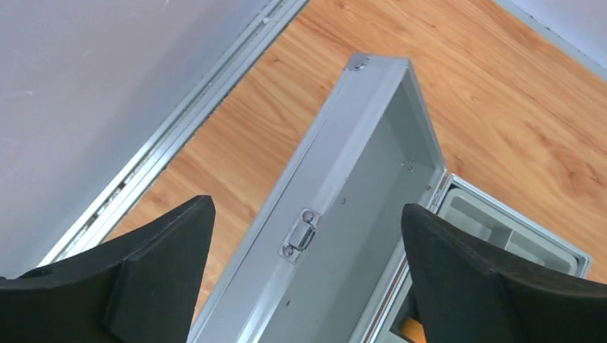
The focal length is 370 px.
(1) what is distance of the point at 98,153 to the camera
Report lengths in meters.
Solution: roughly 0.395 meters
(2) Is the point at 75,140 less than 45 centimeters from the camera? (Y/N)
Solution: Y
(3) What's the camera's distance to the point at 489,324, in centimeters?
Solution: roughly 7.8 centimeters
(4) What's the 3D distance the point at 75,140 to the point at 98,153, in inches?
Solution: roughly 1.9 inches
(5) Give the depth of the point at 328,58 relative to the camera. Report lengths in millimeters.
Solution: roughly 487 millimeters
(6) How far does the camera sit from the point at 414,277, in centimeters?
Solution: roughly 13.4 centimeters
